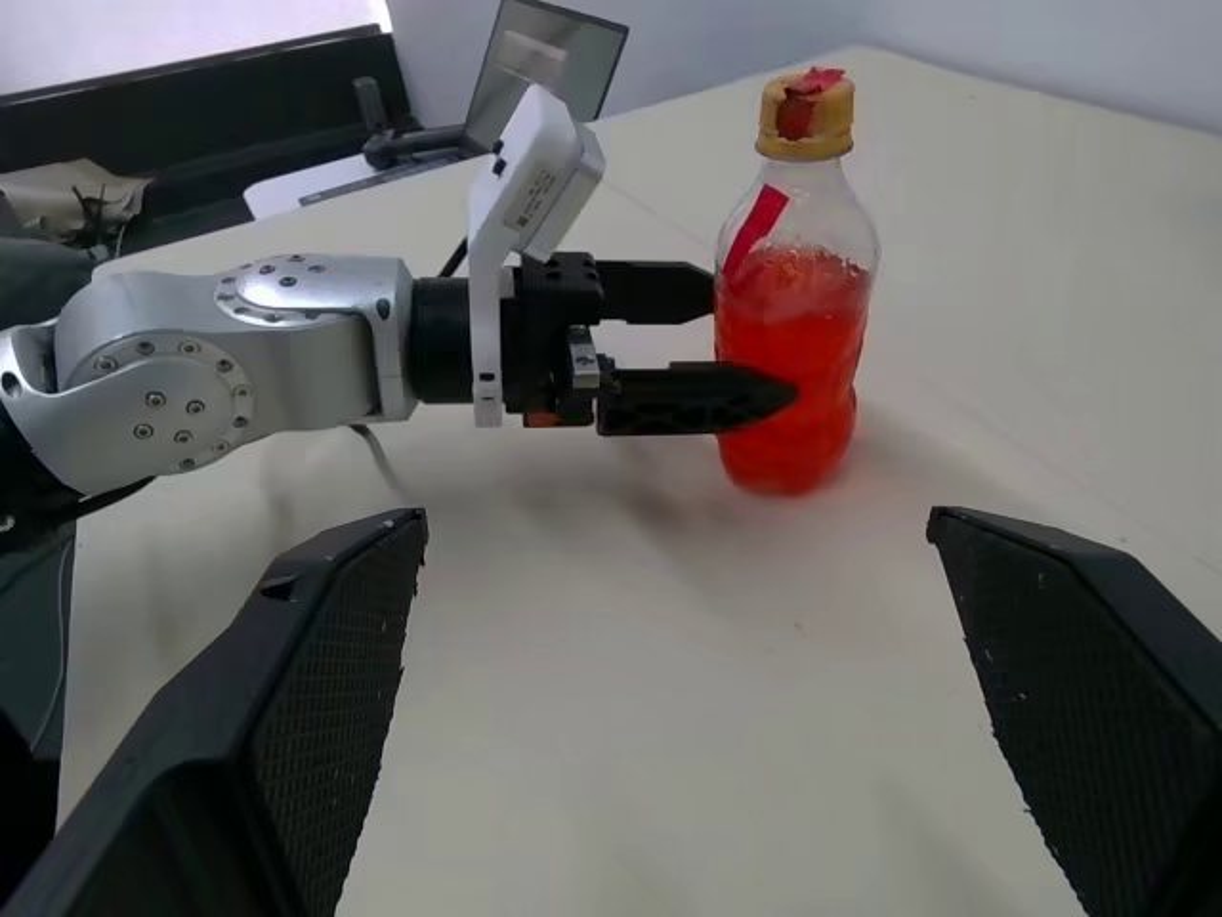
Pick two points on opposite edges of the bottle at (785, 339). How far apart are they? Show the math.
Physical size ~ 16.6 cm
Endpoints: (764, 493), (824, 70)
Size in pixels = sqrt((824 - 764)**2 + (493 - 70)**2) = 427 px
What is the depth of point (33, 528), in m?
0.257
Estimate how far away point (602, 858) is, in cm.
23.2
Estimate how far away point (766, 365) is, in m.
0.286
